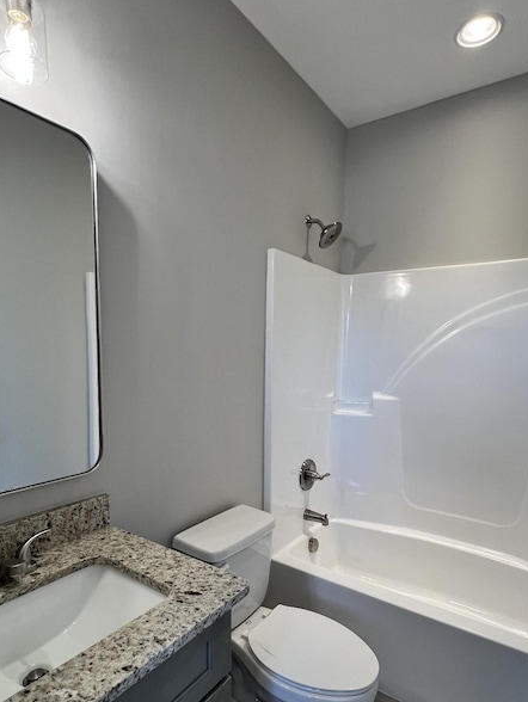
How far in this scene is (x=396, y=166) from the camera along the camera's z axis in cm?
250

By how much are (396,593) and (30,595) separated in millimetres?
1394

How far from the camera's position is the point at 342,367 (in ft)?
8.47

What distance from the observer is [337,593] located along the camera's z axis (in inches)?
67.0

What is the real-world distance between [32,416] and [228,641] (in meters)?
0.76

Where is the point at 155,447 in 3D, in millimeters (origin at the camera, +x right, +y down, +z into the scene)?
(-369, 336, 1406)

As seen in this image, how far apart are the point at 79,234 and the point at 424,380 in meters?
1.83

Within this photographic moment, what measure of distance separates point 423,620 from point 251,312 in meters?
1.43

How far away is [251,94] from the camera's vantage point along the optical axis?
1882 millimetres

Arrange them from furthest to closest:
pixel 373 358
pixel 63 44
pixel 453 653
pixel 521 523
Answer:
pixel 373 358 → pixel 521 523 → pixel 453 653 → pixel 63 44

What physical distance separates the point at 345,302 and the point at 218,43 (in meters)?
1.38

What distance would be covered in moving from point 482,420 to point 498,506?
445mm

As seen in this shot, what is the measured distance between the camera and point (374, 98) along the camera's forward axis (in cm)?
237

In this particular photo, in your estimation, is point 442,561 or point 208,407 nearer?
point 208,407

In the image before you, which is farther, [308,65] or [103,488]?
[308,65]

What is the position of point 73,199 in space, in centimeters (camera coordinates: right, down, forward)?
(-52, -40, 121)

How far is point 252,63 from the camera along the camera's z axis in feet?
6.22

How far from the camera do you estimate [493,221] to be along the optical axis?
221 cm

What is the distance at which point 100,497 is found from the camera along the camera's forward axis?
1202mm

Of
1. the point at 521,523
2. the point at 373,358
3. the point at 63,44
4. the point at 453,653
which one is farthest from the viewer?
the point at 373,358

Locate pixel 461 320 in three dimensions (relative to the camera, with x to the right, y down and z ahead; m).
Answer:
(1.03, -0.14, 2.23)

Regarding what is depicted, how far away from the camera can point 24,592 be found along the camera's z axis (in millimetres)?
902

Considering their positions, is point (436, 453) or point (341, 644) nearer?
point (341, 644)
